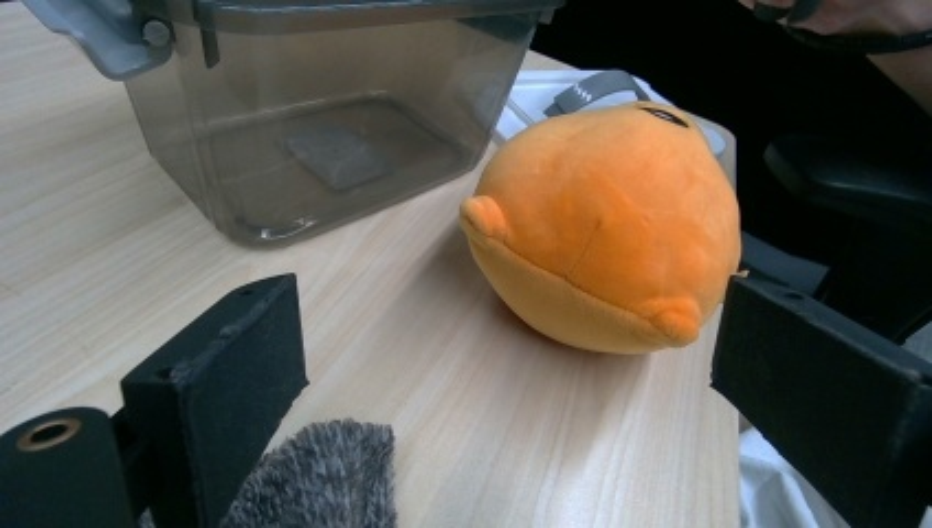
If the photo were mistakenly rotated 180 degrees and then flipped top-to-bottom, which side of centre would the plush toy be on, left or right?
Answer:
Left
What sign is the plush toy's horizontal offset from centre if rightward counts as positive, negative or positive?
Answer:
Positive
